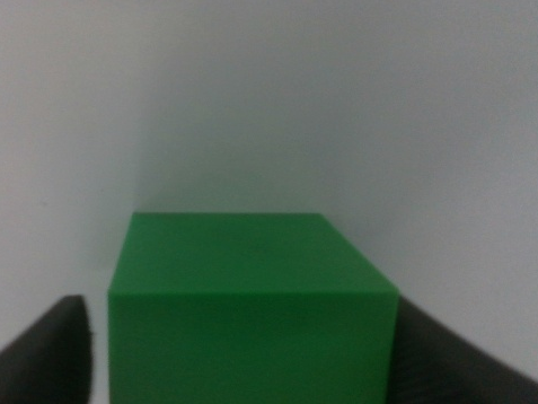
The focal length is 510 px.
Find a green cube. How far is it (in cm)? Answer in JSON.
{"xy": [253, 306], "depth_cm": 10.1}
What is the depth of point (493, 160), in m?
0.159
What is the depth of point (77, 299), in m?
0.114
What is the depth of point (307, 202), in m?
0.155
